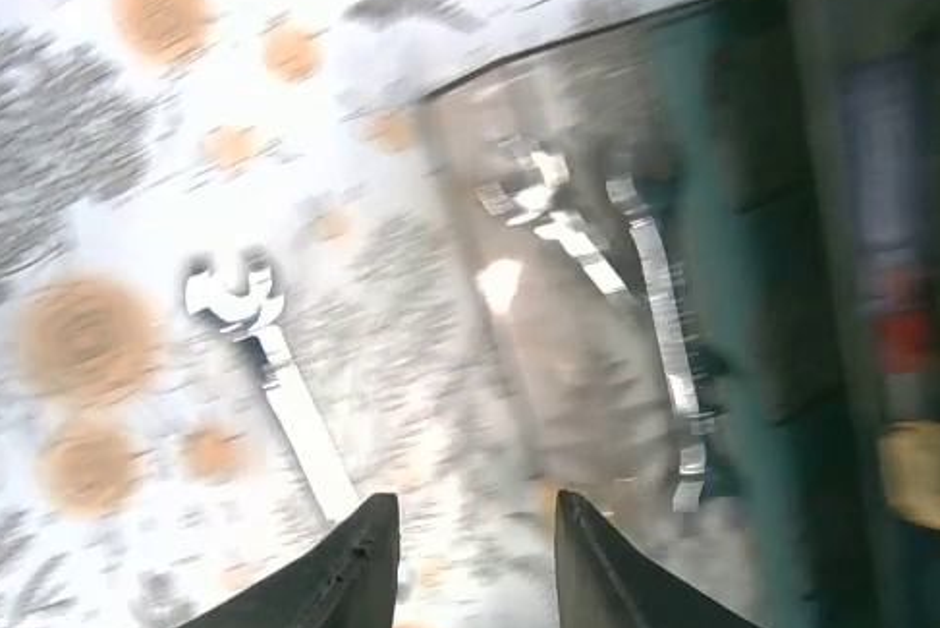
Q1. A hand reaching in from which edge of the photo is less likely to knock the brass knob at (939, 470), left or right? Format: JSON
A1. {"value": "left"}

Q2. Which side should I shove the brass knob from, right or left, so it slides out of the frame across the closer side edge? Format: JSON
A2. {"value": "left"}

